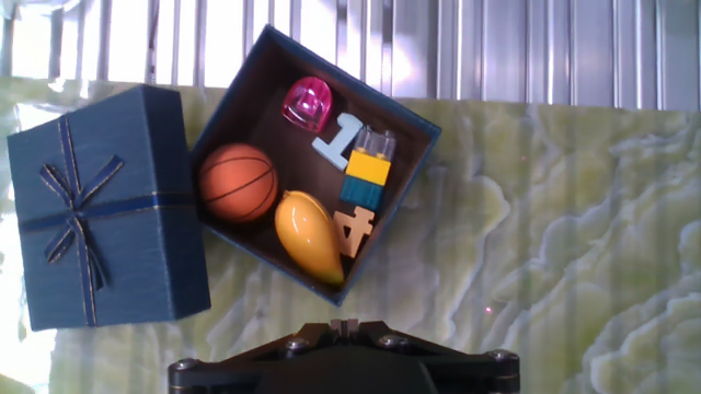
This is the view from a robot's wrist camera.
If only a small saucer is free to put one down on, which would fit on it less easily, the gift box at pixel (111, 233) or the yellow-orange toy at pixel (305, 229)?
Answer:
the gift box
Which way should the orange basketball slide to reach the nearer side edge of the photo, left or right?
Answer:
left
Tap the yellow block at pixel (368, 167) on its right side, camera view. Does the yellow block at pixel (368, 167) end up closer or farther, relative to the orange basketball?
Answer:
closer
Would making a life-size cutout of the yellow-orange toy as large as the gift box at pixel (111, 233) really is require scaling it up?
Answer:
yes
